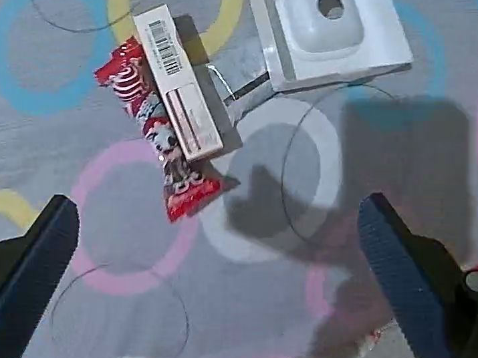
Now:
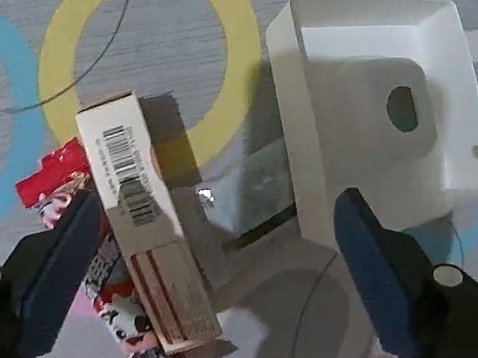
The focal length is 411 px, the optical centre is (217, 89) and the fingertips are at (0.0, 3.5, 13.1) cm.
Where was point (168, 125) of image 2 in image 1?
[188, 32]
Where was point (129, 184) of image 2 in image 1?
[164, 51]
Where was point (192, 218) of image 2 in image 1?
[204, 81]
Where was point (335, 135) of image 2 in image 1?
[289, 31]
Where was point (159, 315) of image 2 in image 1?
[183, 134]
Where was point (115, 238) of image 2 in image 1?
[158, 88]
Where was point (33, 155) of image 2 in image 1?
[106, 53]
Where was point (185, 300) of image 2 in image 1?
[198, 120]
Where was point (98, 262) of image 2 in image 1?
[146, 104]
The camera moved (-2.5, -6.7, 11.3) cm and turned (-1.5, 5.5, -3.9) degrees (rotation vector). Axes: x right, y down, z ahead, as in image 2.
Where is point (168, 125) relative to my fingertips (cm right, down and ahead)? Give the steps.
Match in image 1: (188, 32)
Lens distortion: small
With the camera's turn undone = (188, 32) rotated by (1.5, -5.5, 3.9) degrees = (152, 17)
Disparity in y = 17 - 125 = -108 px
Pixels from centre = 17 - 89 = -72 px
Depth = (focal length * move down - pixels from centre * move ahead) / disparity = (411 * (-6.7) - (-72) * 11.3) / (-108) = (-2753.7 - (-813.6)) / (-108) = -1940.1 / (-108) = 18.0 cm
Right of the camera = (x - centre x) * depth / focal length = (168 - 217) * 18.0 / 411 = -2.1 cm
Down from the camera = (y - centre y) * depth / focal length = (125 - 89) * 18.0 / 411 = 1.6 cm
Offset = (right, down, depth) - fingertips = (-2.1, 1.6, 18.0) - (0.0, 3.5, 13.1) = (-2.1, -1.9, 4.9) cm
Between the fingers? no
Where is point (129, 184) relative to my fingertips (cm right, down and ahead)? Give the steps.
Match in image 1: (164, 51)
Lens distortion: small
With the camera's turn undone = (164, 51) rotated by (1.5, -5.5, 3.9) degrees = (126, 34)
Disparity in y = 34 - 184 = -150 px
Pixels from centre = 34 - 89 = -55 px
Depth = (focal length * move down - pixels from centre * move ahead) / disparity = (411 * (-6.7) - (-55) * 11.3) / (-150) = (-2753.7 - (-621.5)) / (-150) = -2132.2 / (-150) = 14.2 cm
Right of the camera = (x - centre x) * depth / focal length = (129 - 217) * 14.2 / 411 = -3.0 cm
Down from the camera = (y - centre y) * depth / focal length = (184 - 89) * 14.2 / 411 = 3.3 cm
Offset = (right, down, depth) - fingertips = (-3.0, 3.3, 14.2) - (0.0, 3.5, 13.1) = (-3.0, -0.2, 1.1) cm
Between the fingers? maybe
